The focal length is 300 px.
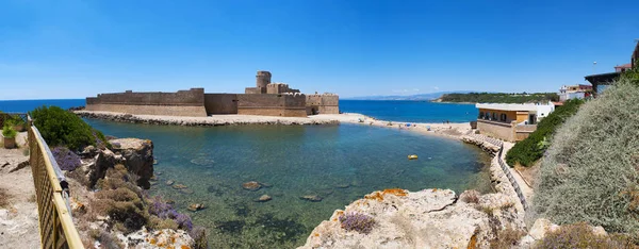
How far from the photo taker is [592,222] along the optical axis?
4730 millimetres

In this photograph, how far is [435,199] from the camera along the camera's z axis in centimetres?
621

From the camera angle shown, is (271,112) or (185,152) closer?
(185,152)

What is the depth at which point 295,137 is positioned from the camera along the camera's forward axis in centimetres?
2969

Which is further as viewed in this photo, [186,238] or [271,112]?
[271,112]

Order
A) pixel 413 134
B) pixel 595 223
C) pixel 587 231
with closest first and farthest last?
pixel 587 231 → pixel 595 223 → pixel 413 134

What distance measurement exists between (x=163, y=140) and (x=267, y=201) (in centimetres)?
1864

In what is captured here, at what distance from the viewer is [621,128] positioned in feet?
18.6

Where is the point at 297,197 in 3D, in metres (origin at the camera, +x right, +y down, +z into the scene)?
(-0.83, 2.79, 11.63)

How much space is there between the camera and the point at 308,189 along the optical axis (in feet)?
41.2

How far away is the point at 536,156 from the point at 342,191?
8627mm

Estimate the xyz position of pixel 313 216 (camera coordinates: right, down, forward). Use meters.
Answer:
(-0.19, 3.00, 9.91)

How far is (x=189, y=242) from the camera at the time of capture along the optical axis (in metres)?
5.27

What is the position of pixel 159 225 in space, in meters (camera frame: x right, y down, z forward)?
(-2.86, 1.80, 5.44)

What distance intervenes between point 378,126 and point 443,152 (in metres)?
19.7

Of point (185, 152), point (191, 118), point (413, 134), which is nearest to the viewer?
point (185, 152)

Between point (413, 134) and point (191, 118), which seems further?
point (191, 118)

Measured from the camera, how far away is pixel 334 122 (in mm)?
45125

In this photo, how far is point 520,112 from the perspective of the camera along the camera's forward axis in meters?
23.5

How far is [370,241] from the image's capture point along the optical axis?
17.0 feet

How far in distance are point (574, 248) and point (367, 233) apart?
2.82 metres

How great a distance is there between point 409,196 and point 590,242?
10.6ft

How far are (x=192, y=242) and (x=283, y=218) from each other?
14.9 feet
